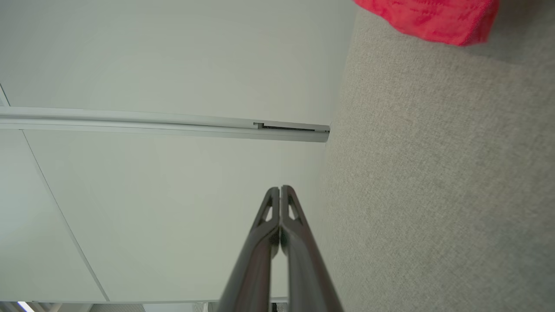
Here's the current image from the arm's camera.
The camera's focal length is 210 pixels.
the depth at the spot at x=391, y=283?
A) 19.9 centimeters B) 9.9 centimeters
A)
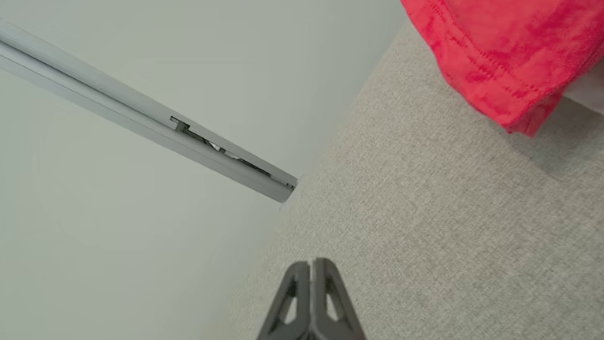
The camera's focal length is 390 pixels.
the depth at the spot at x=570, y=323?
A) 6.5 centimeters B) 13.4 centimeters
B)
